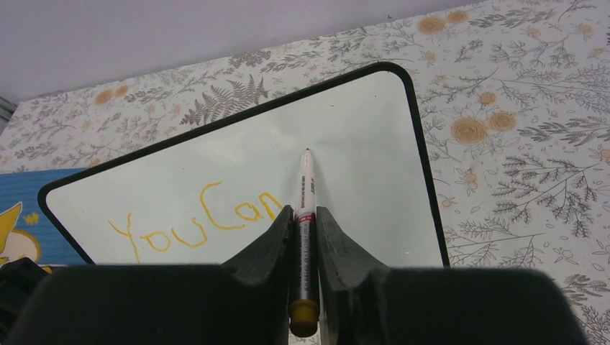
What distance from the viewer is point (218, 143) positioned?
0.743 ft

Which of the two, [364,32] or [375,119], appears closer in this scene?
[375,119]

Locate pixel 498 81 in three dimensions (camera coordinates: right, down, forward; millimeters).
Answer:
(249, -124, 404)

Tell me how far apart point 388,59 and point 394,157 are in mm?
297

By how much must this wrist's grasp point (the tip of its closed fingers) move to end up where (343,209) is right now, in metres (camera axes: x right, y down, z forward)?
(0.029, 0.008, 0.100)

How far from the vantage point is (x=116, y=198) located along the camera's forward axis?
0.24 metres

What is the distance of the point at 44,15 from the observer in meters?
0.50

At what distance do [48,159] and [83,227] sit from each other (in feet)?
1.40

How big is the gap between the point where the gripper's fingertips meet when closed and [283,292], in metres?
0.07

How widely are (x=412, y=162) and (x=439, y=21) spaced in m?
0.36

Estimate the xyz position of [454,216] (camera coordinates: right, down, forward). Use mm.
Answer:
(160, 44, 339)

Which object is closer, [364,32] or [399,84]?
[399,84]

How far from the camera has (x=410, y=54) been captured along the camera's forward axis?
0.46m

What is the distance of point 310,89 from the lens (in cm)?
21.1

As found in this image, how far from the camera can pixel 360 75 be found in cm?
20.5

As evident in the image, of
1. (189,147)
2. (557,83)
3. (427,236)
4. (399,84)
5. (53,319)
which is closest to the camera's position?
(53,319)

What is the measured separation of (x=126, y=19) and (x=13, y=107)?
411 millimetres

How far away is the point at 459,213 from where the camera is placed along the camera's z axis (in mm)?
339

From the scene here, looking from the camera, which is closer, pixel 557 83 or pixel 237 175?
pixel 237 175

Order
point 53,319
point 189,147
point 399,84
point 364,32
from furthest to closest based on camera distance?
1. point 364,32
2. point 189,147
3. point 399,84
4. point 53,319

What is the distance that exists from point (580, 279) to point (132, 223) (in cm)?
40.2

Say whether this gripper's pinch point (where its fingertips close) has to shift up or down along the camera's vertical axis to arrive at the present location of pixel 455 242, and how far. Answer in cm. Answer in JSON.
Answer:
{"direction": "down", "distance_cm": 5.2}

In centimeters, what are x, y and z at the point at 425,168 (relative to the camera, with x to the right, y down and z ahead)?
(8.7, -0.6, 23.1)

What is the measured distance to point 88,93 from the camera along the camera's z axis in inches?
24.66

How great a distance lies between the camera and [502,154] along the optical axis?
1.172ft

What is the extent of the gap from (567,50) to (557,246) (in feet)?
0.89

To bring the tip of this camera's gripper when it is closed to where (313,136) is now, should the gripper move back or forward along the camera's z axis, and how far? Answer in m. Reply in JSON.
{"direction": "forward", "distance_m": 0.074}
